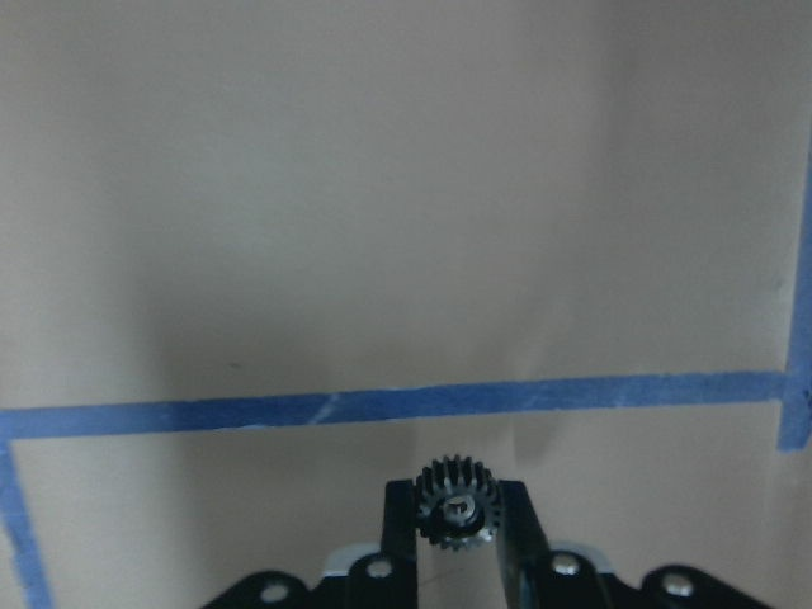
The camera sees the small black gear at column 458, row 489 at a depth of 0.146 m.
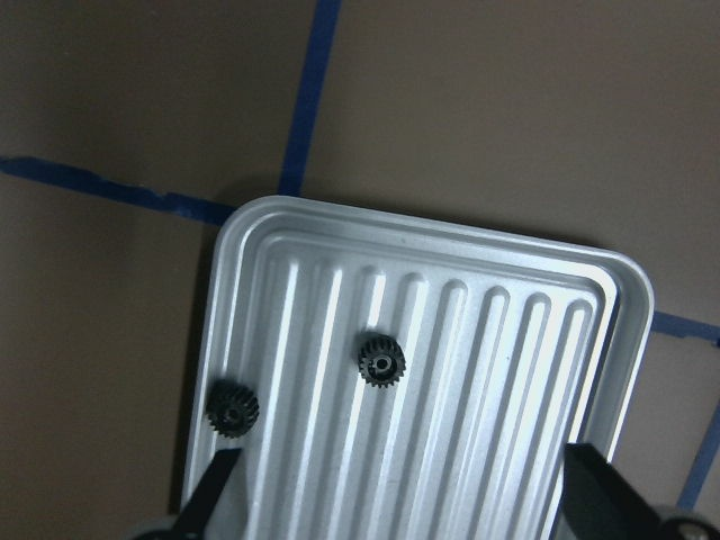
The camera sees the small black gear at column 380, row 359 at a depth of 0.237 m.
